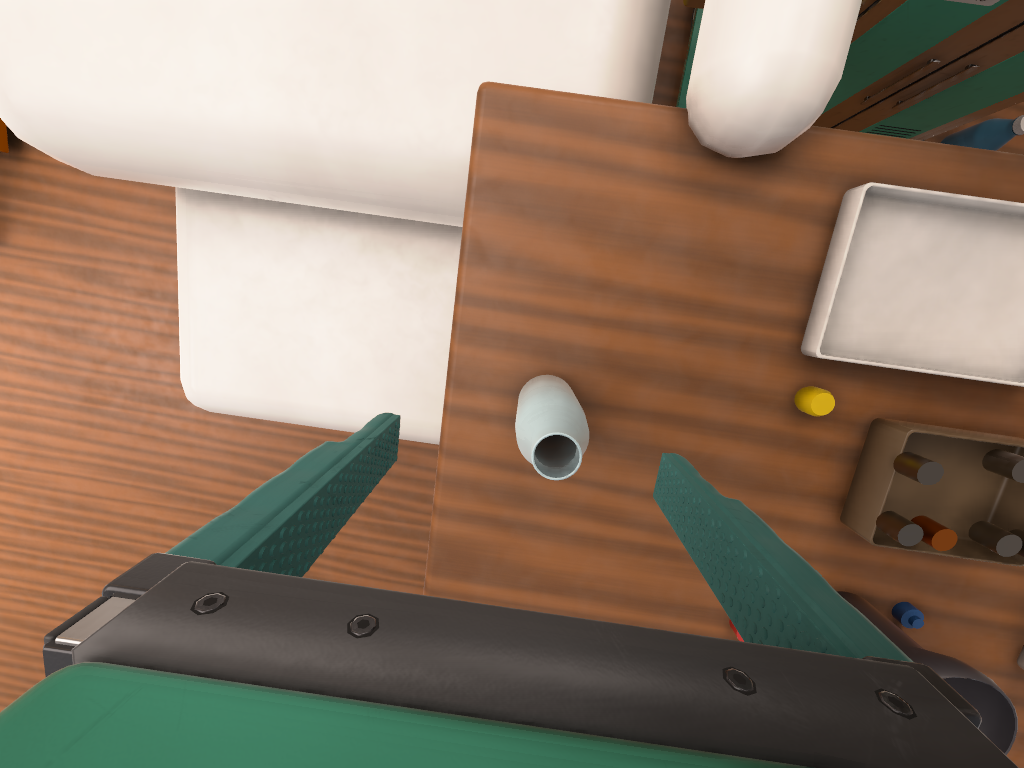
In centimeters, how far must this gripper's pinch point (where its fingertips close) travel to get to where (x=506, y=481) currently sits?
33.2

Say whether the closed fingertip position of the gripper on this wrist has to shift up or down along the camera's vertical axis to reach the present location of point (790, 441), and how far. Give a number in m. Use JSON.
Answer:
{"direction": "down", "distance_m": 0.034}

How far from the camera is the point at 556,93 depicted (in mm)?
437

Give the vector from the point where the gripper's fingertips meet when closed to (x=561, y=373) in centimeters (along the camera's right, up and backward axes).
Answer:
(5.1, 4.8, -29.0)

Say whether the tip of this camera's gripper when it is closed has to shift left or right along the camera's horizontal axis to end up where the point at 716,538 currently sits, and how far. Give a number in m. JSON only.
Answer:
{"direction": "right", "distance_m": 0.062}

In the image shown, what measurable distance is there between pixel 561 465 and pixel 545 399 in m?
0.064

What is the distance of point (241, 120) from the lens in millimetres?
533

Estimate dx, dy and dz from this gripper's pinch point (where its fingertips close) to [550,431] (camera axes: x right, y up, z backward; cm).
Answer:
(2.3, -0.2, -12.1)

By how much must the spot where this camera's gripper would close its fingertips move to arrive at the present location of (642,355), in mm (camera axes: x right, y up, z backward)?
(146, 69, -282)

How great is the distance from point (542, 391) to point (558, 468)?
0.085 metres

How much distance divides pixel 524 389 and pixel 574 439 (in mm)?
154

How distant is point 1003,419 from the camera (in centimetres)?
48.7

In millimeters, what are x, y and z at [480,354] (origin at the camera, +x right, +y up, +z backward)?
(-38, 35, -493)

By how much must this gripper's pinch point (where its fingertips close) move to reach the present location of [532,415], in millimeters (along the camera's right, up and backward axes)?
(10, 8, -157)

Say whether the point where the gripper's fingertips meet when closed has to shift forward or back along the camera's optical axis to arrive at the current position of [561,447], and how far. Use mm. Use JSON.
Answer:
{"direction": "forward", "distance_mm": 227}

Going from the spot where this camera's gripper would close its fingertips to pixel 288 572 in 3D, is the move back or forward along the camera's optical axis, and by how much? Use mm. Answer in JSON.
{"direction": "back", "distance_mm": 94}

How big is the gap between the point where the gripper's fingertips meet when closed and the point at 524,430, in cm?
15.6

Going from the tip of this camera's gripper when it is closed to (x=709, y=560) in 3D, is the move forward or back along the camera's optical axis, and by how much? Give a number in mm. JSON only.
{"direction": "back", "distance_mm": 62}

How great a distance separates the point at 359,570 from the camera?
1.448 meters

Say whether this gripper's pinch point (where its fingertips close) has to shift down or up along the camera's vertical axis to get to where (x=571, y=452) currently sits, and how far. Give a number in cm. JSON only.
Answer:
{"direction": "down", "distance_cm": 3.1}
